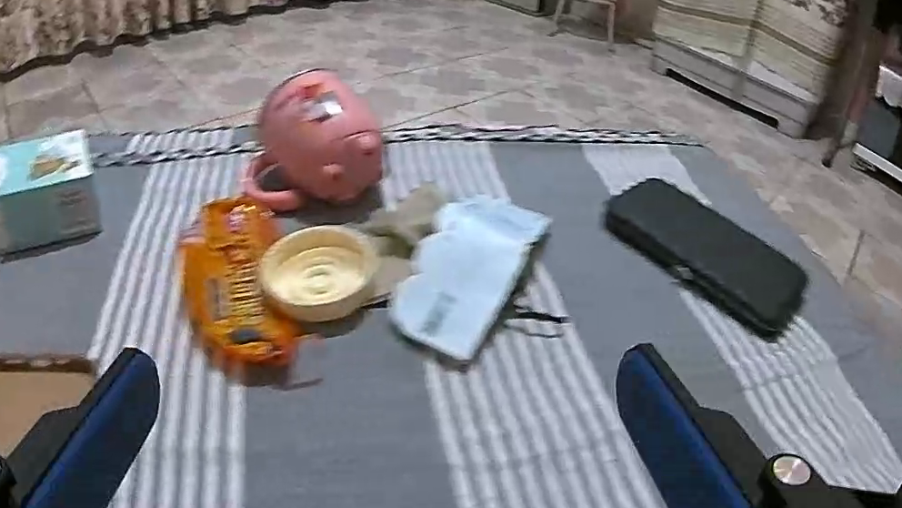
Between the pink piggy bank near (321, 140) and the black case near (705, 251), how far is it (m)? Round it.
I'd say 0.26 metres.
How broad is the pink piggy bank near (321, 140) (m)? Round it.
Maybe 0.08 metres.
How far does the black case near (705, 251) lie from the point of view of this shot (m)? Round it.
About 0.33 metres.
